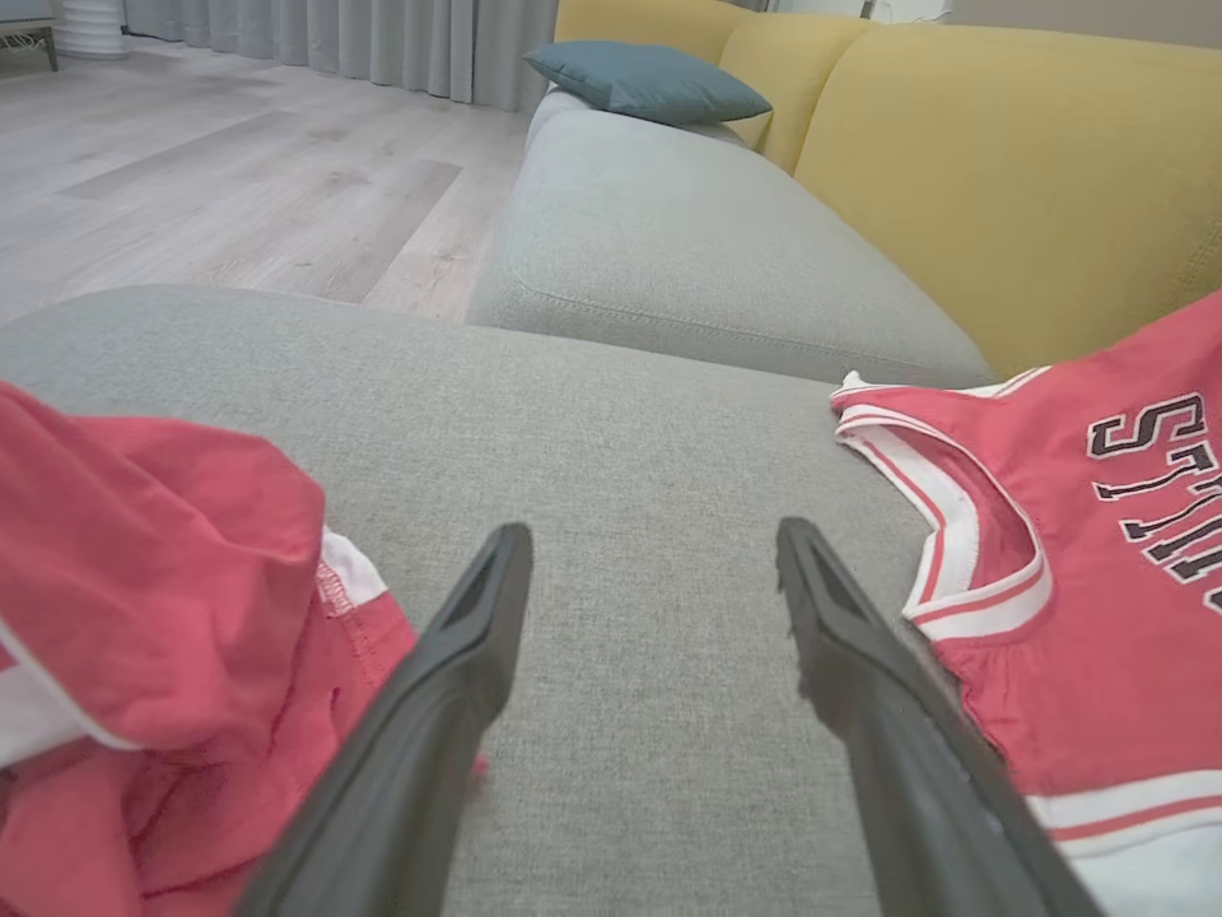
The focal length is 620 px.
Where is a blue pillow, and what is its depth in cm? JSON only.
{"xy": [644, 79], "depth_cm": 144.1}
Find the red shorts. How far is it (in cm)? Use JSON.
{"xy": [27, 637], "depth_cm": 10.4}
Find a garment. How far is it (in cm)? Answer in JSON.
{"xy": [1174, 613], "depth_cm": 24.5}
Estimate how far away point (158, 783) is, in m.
0.13
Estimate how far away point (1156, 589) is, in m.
0.25
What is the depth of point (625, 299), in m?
0.57
